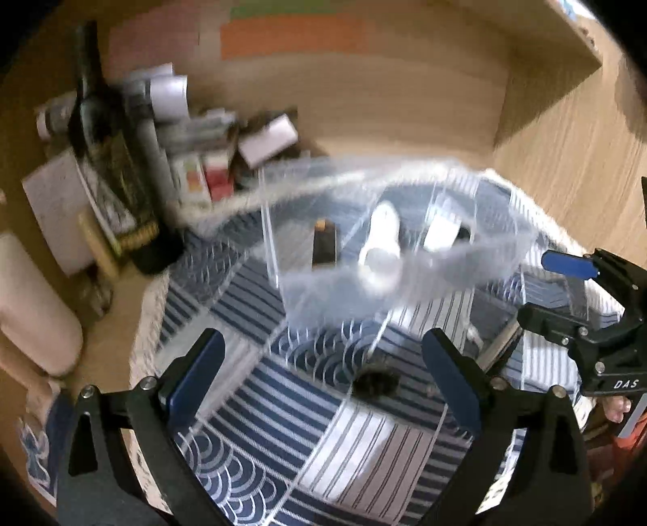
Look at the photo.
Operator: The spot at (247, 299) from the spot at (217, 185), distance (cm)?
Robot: 14.8 cm
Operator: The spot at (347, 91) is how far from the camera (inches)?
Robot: 12.2 in
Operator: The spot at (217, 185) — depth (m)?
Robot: 0.268 m
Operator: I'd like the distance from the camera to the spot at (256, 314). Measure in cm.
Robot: 20.0 cm
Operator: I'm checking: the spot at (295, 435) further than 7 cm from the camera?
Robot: yes
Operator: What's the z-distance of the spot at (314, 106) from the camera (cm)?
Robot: 31.9 cm
